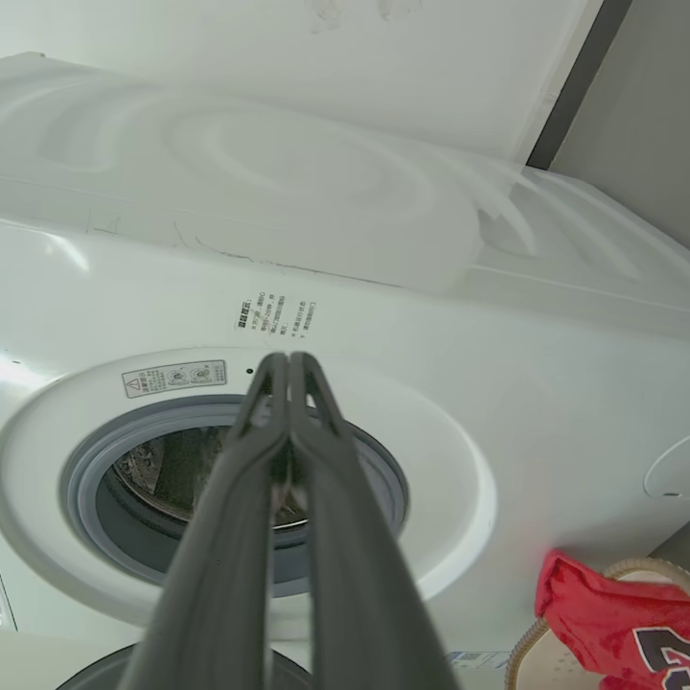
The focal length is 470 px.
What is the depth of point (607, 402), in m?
0.362
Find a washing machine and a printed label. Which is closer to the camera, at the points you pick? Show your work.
Washing machine: pixel (53, 233), depth ~ 27.6 cm
Printed label: pixel (194, 375), depth ~ 36.7 cm
Depths: 27.6 < 36.7
Closer to the camera: washing machine
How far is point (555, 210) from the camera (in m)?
0.576
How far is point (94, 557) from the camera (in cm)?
52.7
